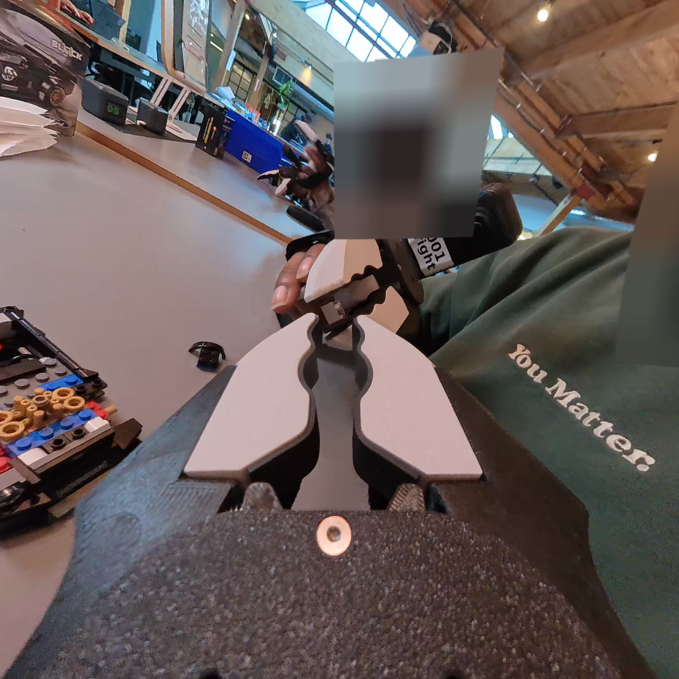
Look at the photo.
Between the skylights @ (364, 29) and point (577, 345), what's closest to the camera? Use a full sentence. Between the skylights @ (364, 29) and point (577, 345), the one more in the foreground is point (577, 345).
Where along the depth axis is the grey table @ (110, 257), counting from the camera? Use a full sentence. Looking through the camera, the grey table @ (110, 257) is about 0.298 m away.
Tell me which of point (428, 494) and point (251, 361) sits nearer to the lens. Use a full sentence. Measured from the camera, the closer of point (428, 494) and point (251, 361) is point (428, 494).
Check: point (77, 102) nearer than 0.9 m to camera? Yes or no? Yes
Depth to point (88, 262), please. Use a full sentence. The camera sees point (88, 262) at a depth of 0.274 m.
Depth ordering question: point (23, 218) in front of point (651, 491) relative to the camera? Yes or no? No
